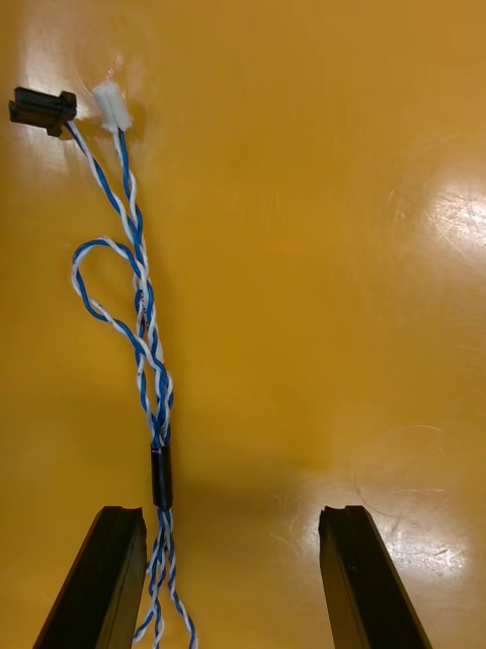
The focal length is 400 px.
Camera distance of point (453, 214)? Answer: Around 9.7 centimeters.
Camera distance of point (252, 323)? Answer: Around 10.5 centimeters.
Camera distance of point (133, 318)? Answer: Around 10.5 centimeters.
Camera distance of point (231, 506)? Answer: Around 12.1 centimeters.
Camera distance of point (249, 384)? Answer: Around 11.0 centimeters.
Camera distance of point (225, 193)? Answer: Around 9.6 centimeters.
